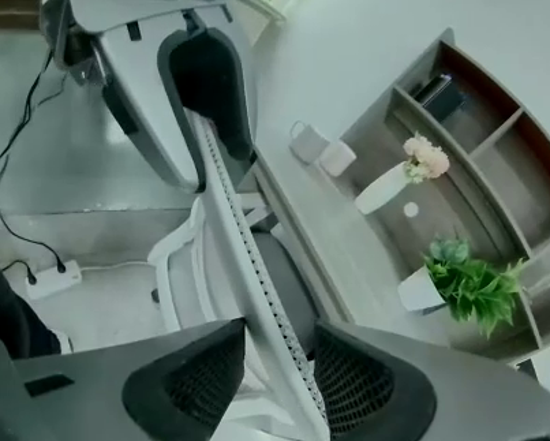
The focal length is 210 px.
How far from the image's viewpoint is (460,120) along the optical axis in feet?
1.47

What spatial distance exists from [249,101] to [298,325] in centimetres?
78.3

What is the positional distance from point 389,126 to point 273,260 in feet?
2.21

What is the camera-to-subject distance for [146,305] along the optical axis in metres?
0.71

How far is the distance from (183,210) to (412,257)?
84.1cm

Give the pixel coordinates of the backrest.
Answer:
(247, 247)

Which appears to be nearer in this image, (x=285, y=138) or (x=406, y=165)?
(x=406, y=165)

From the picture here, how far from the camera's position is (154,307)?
722 mm

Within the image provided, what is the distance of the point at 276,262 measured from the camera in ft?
2.75

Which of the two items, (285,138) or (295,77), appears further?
(295,77)

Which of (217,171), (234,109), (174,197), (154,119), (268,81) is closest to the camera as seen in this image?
(154,119)

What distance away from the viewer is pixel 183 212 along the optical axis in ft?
2.49

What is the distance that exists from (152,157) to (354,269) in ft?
1.35

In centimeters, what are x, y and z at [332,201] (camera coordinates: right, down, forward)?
(15.3, -5.1, 53.5)

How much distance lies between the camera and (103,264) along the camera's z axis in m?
0.69

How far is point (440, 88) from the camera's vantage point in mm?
409

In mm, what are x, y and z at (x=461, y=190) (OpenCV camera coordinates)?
(564, -92, 487)

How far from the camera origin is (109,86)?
72mm
